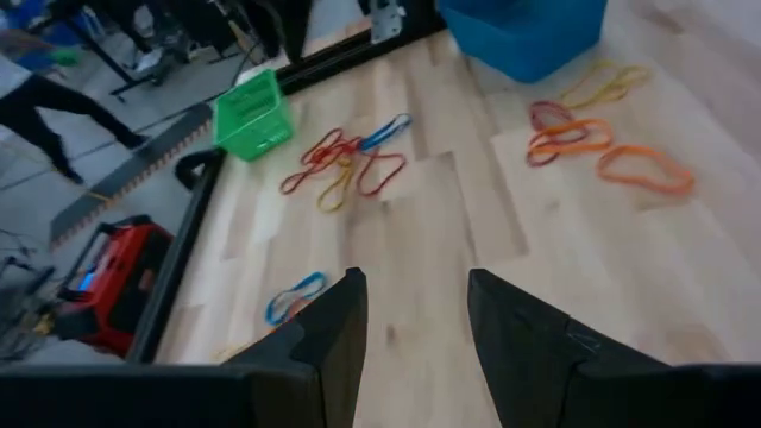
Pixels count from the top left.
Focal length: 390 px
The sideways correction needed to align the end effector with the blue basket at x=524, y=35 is 0.135 m to the right.
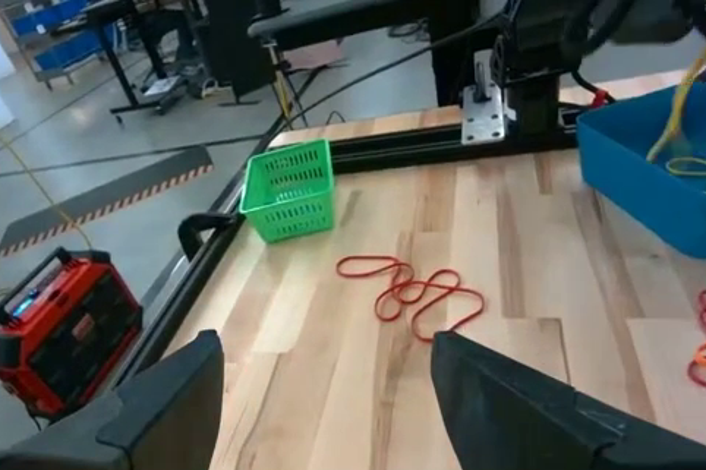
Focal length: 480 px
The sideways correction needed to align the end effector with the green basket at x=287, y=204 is 0.011 m to the left.
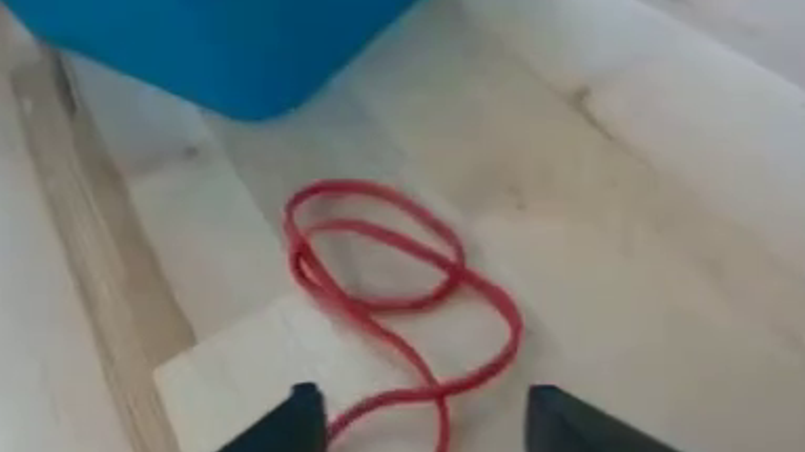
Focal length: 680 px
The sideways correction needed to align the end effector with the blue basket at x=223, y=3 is 0.048 m to the left.
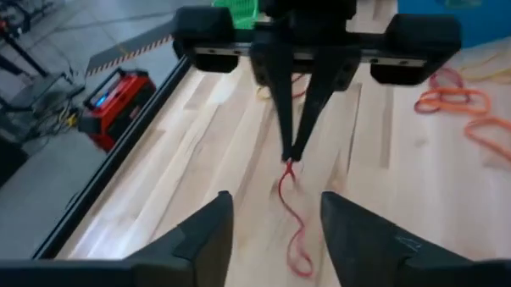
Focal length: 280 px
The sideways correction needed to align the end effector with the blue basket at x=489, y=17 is 0.300 m to the right.
